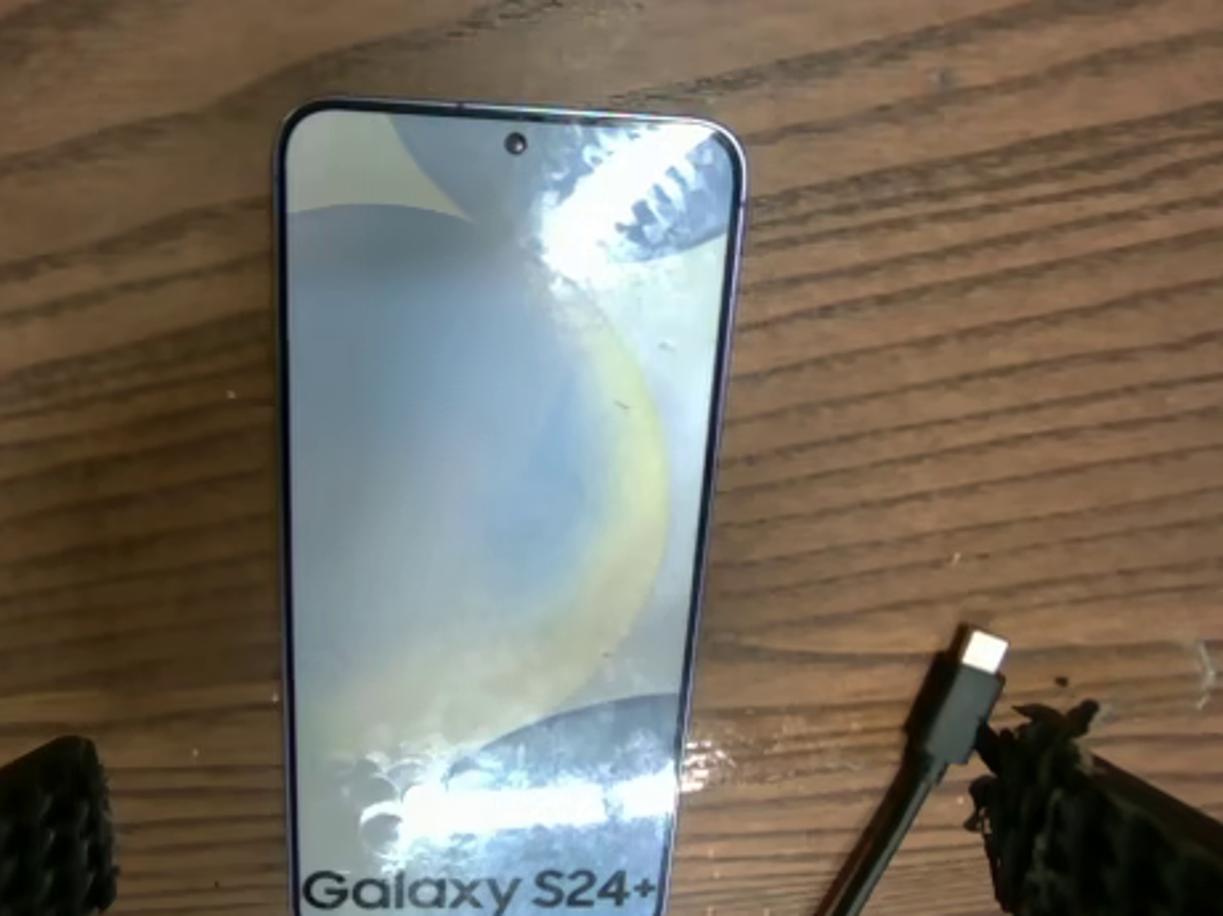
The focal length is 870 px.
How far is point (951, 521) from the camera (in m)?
0.168
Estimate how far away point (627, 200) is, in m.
0.139
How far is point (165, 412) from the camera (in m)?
0.150
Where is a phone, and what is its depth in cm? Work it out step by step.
Position in the image: (508, 237)
Endpoints: (285, 521), (707, 521)
Size in the image = 707 - 285 = 422 px
True size ≈ 7.4 cm
Distance from the camera = focal length * true size / size in the image = 870 * 7.4 / 422 = 15.3 cm
